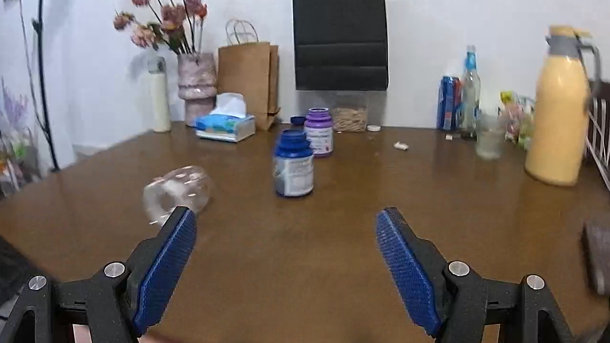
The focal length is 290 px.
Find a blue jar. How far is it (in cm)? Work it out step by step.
Position in the image: (294, 176)
Endpoints: (293, 129), (293, 196)
Apparent size = 196 - 129 = 67 px
Real size ~ 10.3 cm
Distance = focal length * real size / apparent size = 290 * 10.3 / 67 = 44.6 cm
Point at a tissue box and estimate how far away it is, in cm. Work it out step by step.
Position in the image: (228, 128)
Endpoints: (195, 126), (255, 129)
Apparent size = sqrt((255 - 195)**2 + (129 - 126)**2) = 60 px
Real size ~ 16.6 cm
Distance = focal length * real size / apparent size = 290 * 16.6 / 60 = 80.2 cm
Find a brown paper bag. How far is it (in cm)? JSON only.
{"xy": [246, 65], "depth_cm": 88.1}
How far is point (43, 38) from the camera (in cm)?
119.4
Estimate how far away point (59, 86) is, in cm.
122.4
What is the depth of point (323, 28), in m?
0.75
